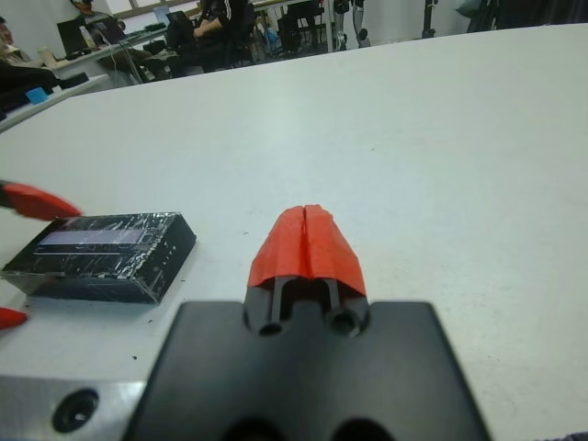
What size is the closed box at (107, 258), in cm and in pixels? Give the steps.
Physical span: about 11.2 cm
Edges: (14, 258), (186, 258)
Span in the image = 186 - 14 = 172 px
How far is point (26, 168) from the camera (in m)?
0.369
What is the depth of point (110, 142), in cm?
37.8
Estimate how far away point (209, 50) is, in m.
2.039
